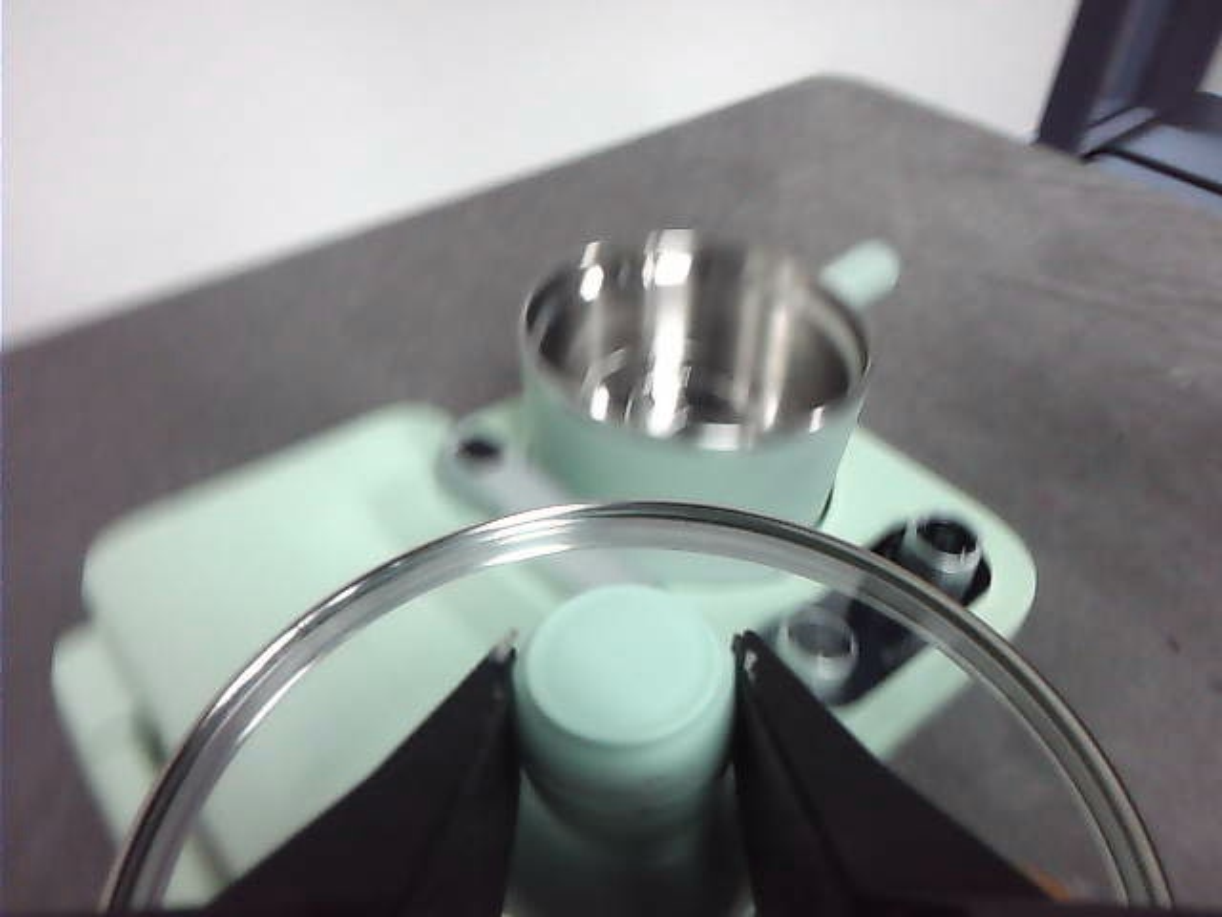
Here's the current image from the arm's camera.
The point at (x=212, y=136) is 10 cm above the table.
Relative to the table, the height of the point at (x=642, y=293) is 12 cm.
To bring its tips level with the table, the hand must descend 26 cm.
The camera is 36 cm above the table.
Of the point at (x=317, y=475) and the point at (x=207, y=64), the point at (x=317, y=475) is lower.
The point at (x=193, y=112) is 11 cm above the table.
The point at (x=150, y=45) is 16 cm above the table.
